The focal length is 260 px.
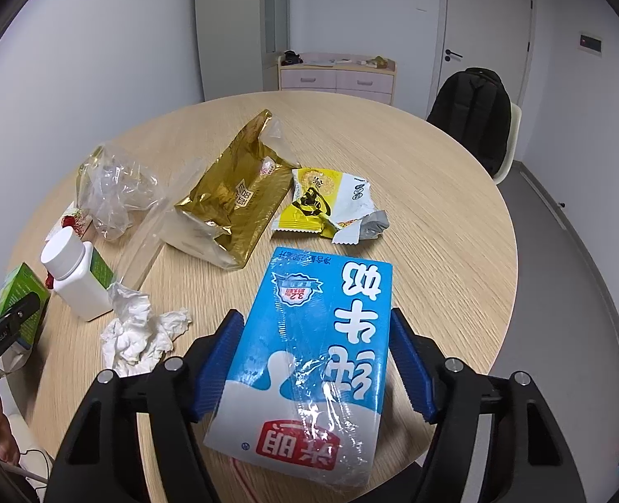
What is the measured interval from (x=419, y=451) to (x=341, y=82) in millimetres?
1804

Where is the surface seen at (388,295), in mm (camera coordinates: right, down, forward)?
(36, 20, 110)

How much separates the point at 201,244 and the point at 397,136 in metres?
0.338

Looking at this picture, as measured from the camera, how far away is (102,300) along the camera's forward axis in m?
0.141

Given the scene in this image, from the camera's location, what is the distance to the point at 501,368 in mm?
726

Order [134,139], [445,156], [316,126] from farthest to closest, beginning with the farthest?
[134,139]
[316,126]
[445,156]

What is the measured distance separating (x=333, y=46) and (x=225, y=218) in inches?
83.30

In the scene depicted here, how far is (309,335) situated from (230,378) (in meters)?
0.037

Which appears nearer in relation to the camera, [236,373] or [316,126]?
[236,373]

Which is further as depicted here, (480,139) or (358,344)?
(480,139)

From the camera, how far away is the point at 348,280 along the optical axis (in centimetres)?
11.6

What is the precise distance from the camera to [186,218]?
151mm

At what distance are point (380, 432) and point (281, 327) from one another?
0.252ft

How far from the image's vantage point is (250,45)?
976 mm

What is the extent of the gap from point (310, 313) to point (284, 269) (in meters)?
0.027

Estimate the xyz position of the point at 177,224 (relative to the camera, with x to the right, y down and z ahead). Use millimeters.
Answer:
(-90, -18, 156)

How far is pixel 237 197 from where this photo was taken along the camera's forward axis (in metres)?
0.211

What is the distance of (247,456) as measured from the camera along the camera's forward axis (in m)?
0.065

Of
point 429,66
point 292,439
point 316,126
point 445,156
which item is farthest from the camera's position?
point 429,66

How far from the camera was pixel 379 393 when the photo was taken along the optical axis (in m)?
0.081

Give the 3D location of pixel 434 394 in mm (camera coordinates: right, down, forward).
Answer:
(38, 44, 62)

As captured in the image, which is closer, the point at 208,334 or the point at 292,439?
the point at 292,439

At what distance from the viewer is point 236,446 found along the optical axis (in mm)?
68
